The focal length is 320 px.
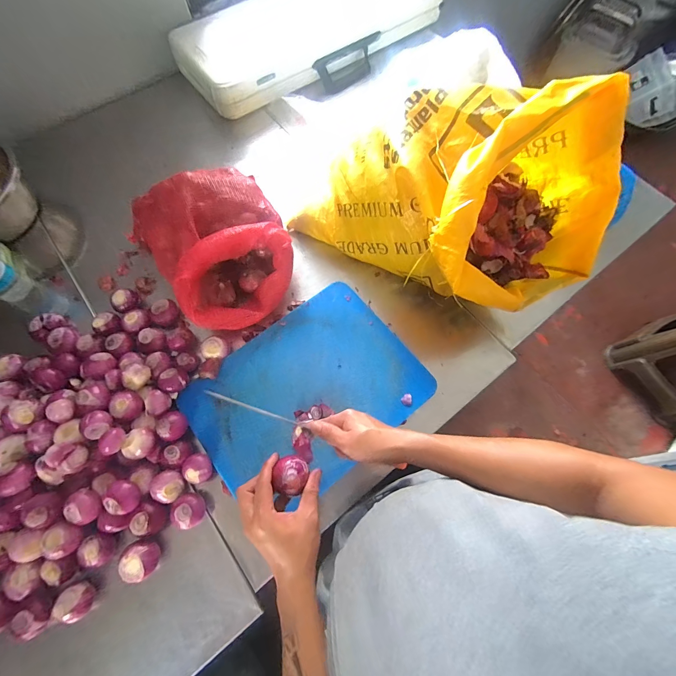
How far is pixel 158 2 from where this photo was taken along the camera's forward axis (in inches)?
30.73

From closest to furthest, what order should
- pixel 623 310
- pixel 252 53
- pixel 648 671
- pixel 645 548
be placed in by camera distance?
pixel 648 671 → pixel 645 548 → pixel 252 53 → pixel 623 310

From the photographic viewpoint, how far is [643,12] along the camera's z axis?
5.441 feet

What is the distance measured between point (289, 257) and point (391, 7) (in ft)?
2.638

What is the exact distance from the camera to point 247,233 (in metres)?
0.598

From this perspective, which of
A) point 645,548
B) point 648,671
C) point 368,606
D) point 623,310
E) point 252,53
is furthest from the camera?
point 623,310

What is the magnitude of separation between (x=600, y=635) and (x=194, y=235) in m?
0.688

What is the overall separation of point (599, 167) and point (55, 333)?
0.940 m

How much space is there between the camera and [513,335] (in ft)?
2.165

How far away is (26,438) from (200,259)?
1.267ft

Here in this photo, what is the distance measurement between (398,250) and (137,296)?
0.529 m

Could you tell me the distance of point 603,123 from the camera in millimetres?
450

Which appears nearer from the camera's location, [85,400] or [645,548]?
[645,548]

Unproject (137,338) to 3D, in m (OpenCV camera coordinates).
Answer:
(-0.379, 0.000, 0.609)

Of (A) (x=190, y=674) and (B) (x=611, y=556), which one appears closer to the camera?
(B) (x=611, y=556)

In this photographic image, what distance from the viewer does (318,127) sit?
0.814m

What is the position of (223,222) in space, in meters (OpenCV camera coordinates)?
(-0.225, -0.228, 0.635)

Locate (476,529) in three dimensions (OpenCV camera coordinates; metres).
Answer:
(0.116, 0.161, 0.270)

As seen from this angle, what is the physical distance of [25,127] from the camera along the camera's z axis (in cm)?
70.8

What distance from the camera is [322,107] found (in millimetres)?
813

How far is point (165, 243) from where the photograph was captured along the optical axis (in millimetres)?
624

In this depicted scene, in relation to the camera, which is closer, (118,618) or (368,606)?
(368,606)

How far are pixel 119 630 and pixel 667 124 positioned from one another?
2.996 meters
